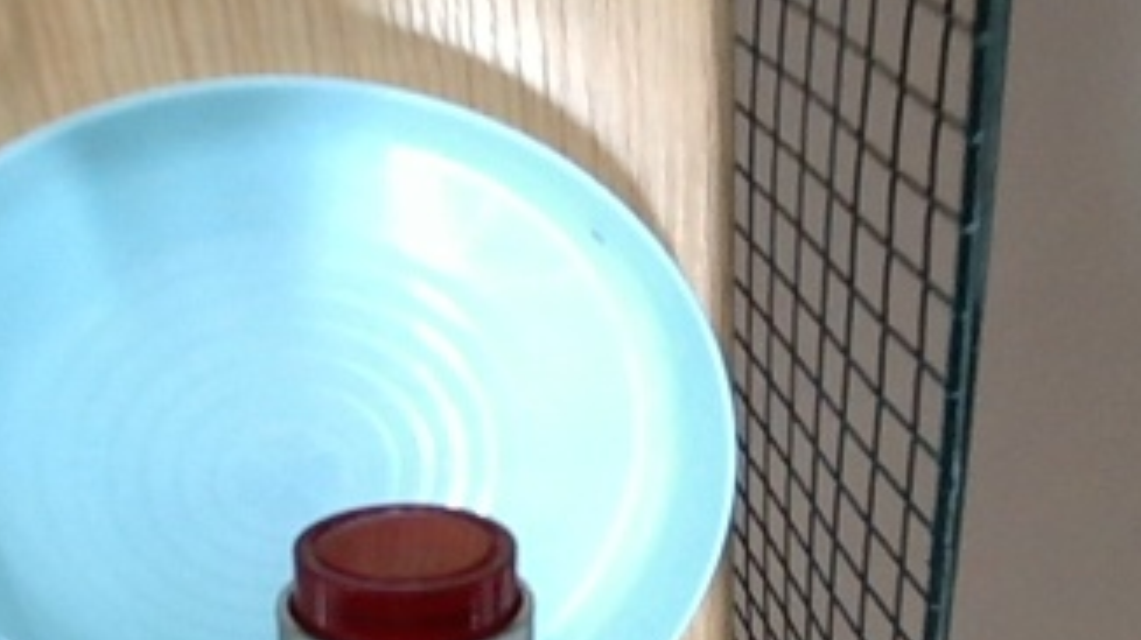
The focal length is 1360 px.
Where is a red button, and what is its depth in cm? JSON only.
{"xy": [393, 578], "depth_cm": 13.4}
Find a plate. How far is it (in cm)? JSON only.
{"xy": [222, 316], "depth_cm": 26.9}
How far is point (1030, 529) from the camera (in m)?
0.541
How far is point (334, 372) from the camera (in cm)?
27.9
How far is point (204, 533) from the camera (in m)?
0.293
